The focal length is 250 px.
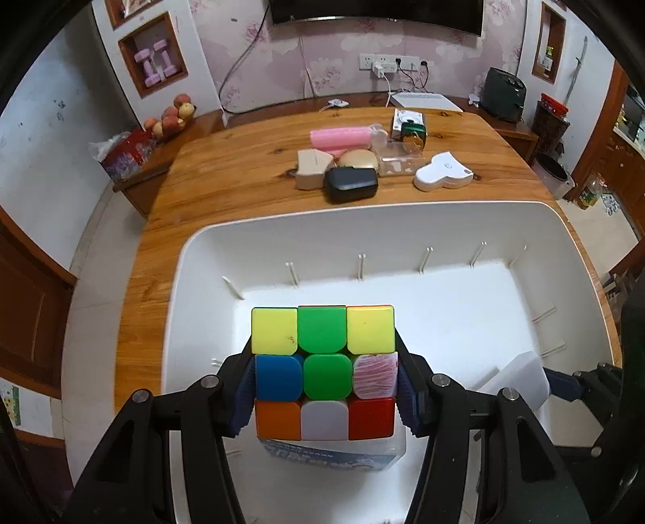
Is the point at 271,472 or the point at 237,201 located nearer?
the point at 271,472

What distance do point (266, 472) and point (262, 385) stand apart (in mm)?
135

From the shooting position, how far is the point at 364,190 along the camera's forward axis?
0.864 feet

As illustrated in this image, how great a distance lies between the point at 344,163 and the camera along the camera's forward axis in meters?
0.287

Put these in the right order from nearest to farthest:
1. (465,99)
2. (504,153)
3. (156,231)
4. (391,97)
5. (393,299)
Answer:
(393,299)
(156,231)
(504,153)
(391,97)
(465,99)

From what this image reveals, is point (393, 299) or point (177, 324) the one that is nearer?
point (177, 324)

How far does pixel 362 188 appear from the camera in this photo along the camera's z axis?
0.852 feet

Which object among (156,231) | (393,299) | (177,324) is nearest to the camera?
(177,324)

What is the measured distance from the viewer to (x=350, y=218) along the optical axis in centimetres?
15.9

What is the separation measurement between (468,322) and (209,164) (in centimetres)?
41.4

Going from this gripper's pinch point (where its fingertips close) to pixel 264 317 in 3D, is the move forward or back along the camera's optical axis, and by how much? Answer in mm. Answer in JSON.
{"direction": "back", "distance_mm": 41}

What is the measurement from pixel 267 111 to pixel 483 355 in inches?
51.44

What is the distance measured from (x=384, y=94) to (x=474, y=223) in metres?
1.275

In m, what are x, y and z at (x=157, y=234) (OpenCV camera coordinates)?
(-0.227, -0.048, 0.282)

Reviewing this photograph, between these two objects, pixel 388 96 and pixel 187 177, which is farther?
pixel 388 96

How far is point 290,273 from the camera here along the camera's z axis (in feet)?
0.671

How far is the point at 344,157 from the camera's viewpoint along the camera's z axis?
293 millimetres

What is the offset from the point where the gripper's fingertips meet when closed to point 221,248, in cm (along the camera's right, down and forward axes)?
(-7.3, -5.0, 3.8)

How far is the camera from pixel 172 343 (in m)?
0.121

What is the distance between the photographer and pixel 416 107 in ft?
2.880

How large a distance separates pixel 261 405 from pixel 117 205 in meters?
2.199

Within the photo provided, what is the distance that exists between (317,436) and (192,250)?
0.136m

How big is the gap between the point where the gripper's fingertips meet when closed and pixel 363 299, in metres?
0.089

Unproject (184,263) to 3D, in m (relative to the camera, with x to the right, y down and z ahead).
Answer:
(-0.091, -0.004, 0.145)

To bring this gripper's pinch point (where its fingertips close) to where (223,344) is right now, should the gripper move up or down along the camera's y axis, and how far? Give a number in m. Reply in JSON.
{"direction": "down", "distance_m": 0.025}

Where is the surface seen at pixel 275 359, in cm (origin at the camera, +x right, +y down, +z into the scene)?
(-1.7, 3.3, 8.5)

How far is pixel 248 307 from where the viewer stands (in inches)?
8.46
